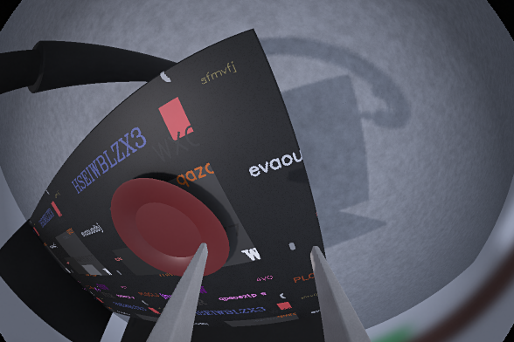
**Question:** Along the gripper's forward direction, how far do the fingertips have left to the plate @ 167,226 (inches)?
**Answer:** Approx. 3.7 inches.

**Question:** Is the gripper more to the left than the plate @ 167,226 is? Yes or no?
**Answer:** no

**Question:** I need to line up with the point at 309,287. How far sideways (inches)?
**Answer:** Probably 3.9 inches to the right.

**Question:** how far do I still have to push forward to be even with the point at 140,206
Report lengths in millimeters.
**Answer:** Around 94 millimeters forward.

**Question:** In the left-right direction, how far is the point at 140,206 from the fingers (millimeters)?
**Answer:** Approximately 156 millimeters to the left.

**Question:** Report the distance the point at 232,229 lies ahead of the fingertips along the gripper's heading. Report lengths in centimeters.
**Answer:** Something like 9.8 centimeters.

